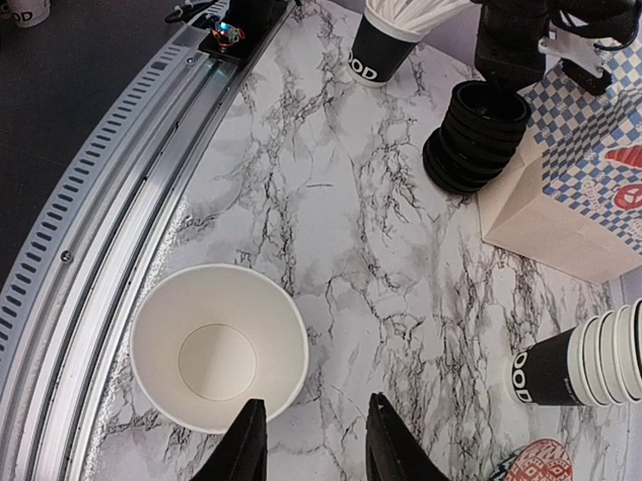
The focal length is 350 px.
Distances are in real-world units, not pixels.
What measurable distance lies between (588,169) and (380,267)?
0.745 ft

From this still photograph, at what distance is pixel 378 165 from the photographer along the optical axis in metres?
0.388

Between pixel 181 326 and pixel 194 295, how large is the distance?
0.044 metres

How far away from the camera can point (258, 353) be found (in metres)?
0.257

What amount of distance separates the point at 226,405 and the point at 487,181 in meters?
0.349

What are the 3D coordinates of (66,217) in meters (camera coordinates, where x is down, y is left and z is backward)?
(-0.021, 0.232, -0.260)

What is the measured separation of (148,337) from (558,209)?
1.258 ft

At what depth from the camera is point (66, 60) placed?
0.327m

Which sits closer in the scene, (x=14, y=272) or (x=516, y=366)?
(x=14, y=272)

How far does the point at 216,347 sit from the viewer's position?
25.8cm

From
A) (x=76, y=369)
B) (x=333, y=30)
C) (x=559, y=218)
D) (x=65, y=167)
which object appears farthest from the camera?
(x=333, y=30)

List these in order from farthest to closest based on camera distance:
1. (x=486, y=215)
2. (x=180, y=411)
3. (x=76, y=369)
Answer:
(x=486, y=215) > (x=76, y=369) > (x=180, y=411)

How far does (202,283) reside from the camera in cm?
18.3

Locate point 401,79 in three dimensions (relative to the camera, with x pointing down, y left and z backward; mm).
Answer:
(-242, -122, -481)

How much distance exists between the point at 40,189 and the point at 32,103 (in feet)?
0.435

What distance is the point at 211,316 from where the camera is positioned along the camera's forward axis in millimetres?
242

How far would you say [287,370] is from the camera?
188mm

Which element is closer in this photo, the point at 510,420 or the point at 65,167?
the point at 65,167

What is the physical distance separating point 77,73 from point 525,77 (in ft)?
1.611

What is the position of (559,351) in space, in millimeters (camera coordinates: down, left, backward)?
(103, -220, -260)

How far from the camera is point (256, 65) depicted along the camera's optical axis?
404mm

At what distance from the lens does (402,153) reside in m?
0.409

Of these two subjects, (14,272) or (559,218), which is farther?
(559,218)
